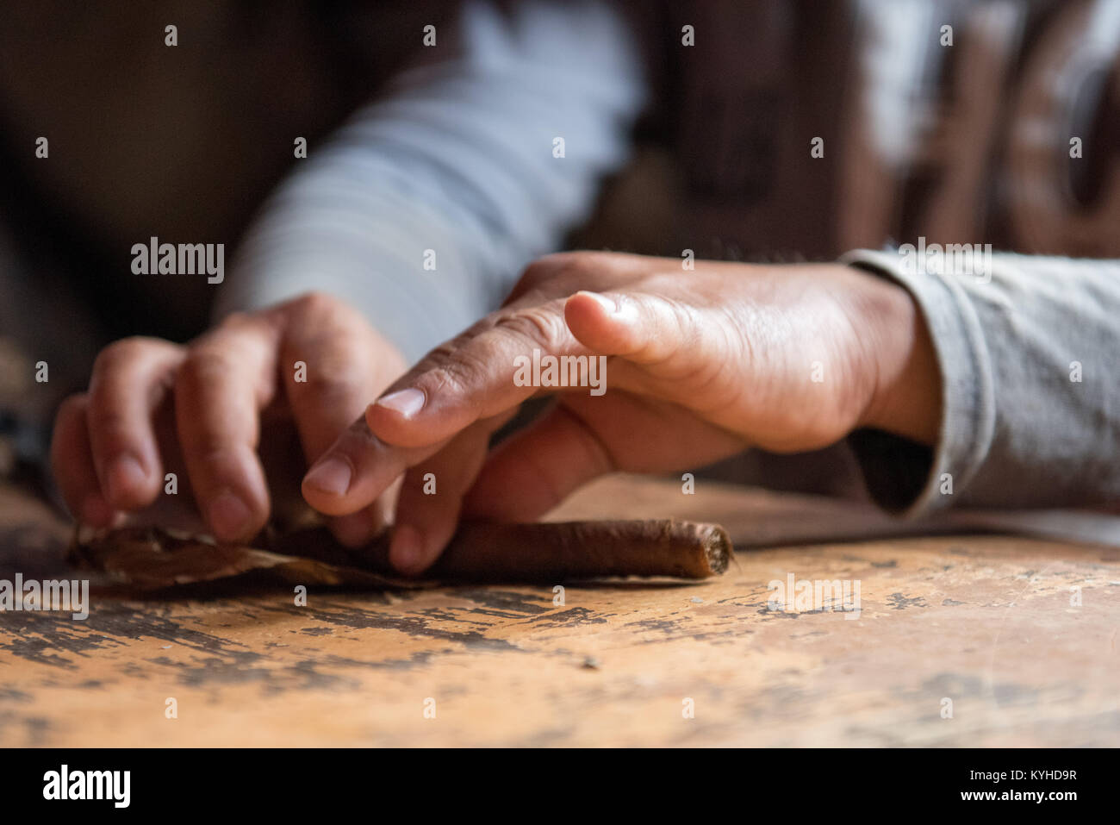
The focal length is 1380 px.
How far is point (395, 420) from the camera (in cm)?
33.0
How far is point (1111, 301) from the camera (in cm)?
43.4
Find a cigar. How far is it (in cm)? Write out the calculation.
Location: (455, 564)
Endpoints: (74, 559), (728, 551)
Apparent size = √((728 − 74)² + (559 − 551)²) = 654 px
Actual size ≈ 17.0 cm
Distance from the camera = focal length × actual size ÷ apparent size = 1380 × 17.0 ÷ 654 = 35.9 cm
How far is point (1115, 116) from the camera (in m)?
0.54
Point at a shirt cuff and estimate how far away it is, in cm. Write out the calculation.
Location: (961, 398)
Endpoints: (928, 512), (939, 275)
Apparent size = √((939 − 928)² + (512 − 275)²) = 237 px
Actual size ≈ 7.0 cm
Distance from the camera = focal length × actual size ÷ apparent size = 1380 × 7.0 ÷ 237 = 40.8 cm
